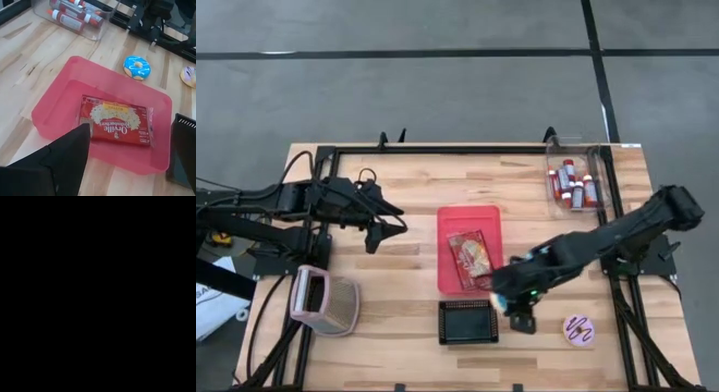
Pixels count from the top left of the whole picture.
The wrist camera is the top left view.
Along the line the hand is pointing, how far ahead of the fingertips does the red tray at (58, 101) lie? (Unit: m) 0.267
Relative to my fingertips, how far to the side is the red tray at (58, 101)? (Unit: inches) left: 5.7
